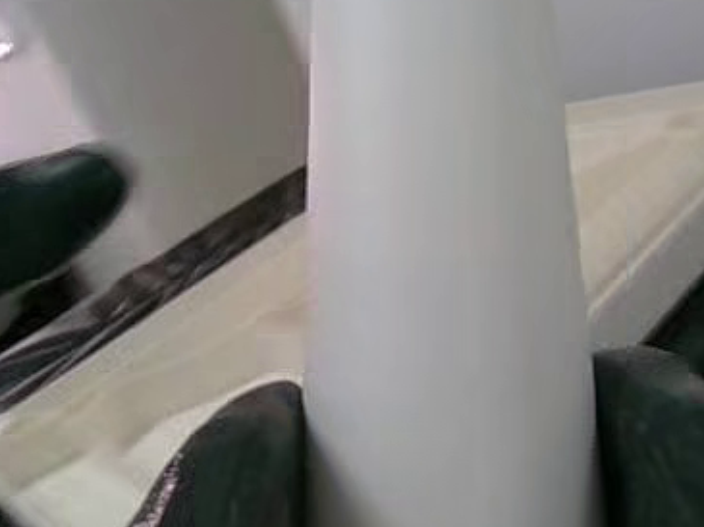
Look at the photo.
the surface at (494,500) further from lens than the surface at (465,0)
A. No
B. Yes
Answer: A.
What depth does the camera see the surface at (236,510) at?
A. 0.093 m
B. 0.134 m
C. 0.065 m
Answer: C.
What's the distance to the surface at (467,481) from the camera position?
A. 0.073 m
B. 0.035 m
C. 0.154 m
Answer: A.
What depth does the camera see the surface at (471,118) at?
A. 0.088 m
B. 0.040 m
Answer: A.
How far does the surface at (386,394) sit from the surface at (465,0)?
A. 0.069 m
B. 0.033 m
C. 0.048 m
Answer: C.
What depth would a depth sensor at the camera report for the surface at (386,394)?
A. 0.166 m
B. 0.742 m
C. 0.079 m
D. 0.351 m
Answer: C.
